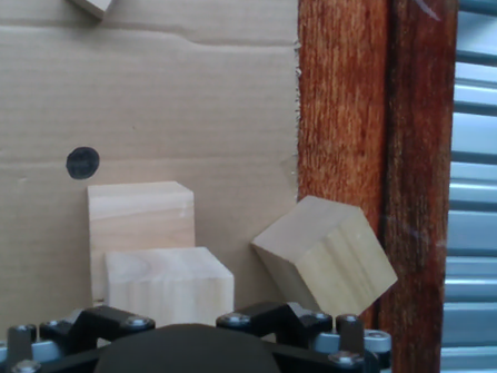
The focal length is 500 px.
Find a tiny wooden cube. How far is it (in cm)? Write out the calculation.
Position in the image: (318, 248)
Endpoints: (294, 207), (359, 312)
Size in pixels = √((359 - 294)² + (312 - 207)²) = 123 px
Real size ≈ 8.3 cm
Depth = focal length · real size / size in pixels = 500 · 8.3 / 123 = 33.7 cm
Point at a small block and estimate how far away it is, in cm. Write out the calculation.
Position in the image: (170, 284)
Endpoints: (108, 290), (232, 285)
Size in pixels = √((232 - 108)² + (290 - 285)²) = 124 px
Real size ≈ 5.9 cm
Depth = focal length · real size / size in pixels = 500 · 5.9 / 124 = 23.8 cm
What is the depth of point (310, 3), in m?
0.37
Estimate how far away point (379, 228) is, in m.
0.40
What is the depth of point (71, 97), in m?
0.33
